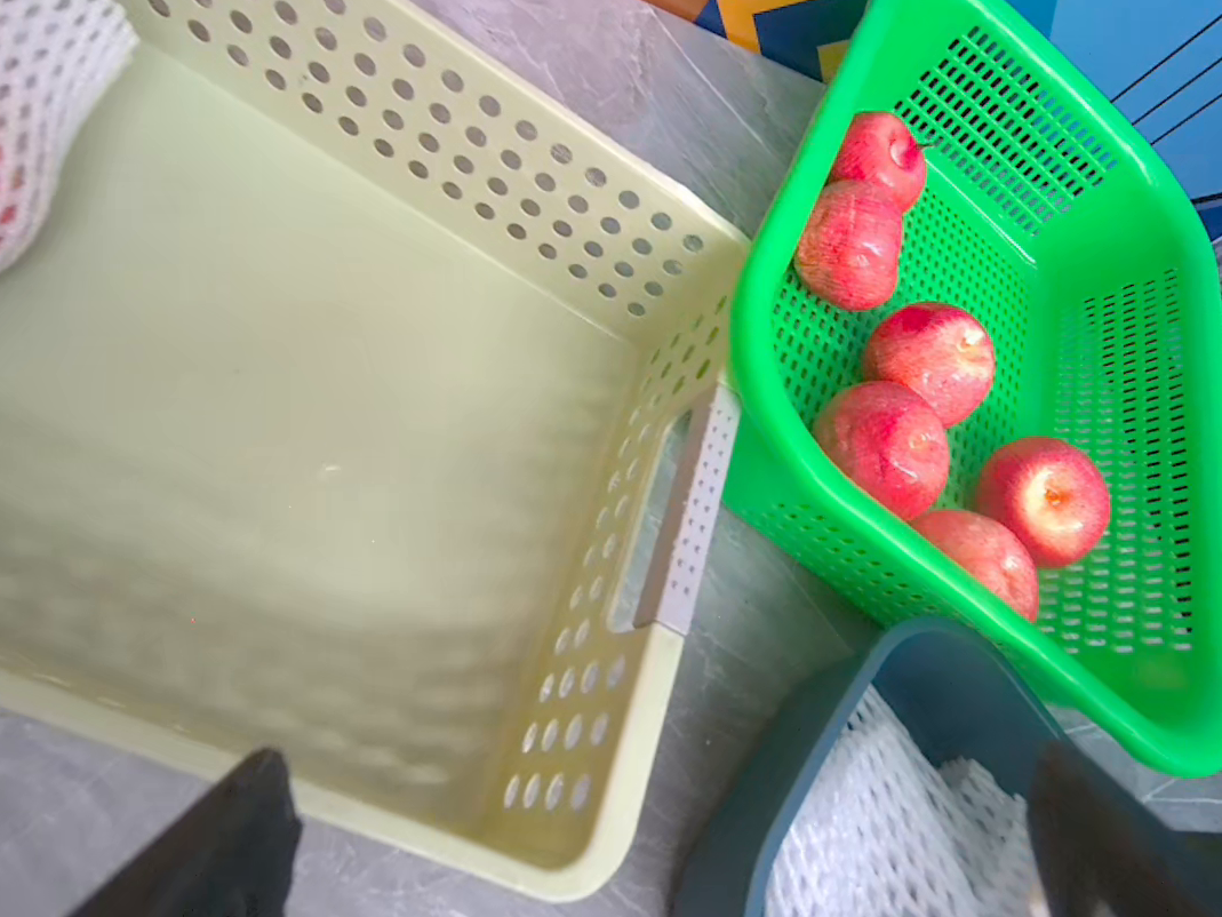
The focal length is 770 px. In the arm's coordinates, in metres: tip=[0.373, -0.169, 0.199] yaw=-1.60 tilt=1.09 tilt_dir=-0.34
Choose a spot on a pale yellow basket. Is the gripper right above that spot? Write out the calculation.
Pale yellow basket: pixel (238, 491)
Spot straight below the gripper: (443, 811)
Gap right in the picture: about -0.057 m
Gap up in the picture: about 0.086 m
Picture right, in the arm's axes = (cos(yaw), sin(yaw)) = (cos(-1.60), sin(-1.60)) = (-0.029, -1.000)
Picture up, in the arm's axes = (-sin(yaw), cos(yaw)) = (1.000, -0.029)
Move = gap right * picture right + gap up * picture up = -0.057 * (-0.029, -1.000) + 0.086 * (1.000, -0.029) = (0.088, 0.055) m
Goal = tip + move = (0.373, -0.169) + (0.088, 0.055) = (0.461, -0.114) m
Length of the move = sqrt(0.088^2 + 0.055^2) = 0.104 m
Lined up (within 0.02 m)? 0.104 >= 0.02, so no
